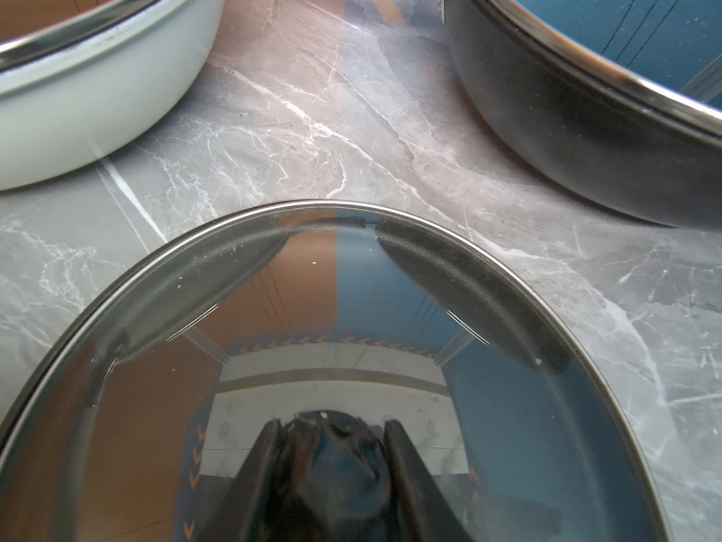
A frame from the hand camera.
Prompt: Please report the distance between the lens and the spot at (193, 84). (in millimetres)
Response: 224 millimetres

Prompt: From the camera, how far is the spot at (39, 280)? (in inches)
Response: 5.8 inches

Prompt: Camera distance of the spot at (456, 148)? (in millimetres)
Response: 228 millimetres

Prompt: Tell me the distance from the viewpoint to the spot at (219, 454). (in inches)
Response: 5.1 inches

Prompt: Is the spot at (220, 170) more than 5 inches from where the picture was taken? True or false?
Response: true

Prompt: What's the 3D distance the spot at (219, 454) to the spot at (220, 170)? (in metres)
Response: 0.154 metres

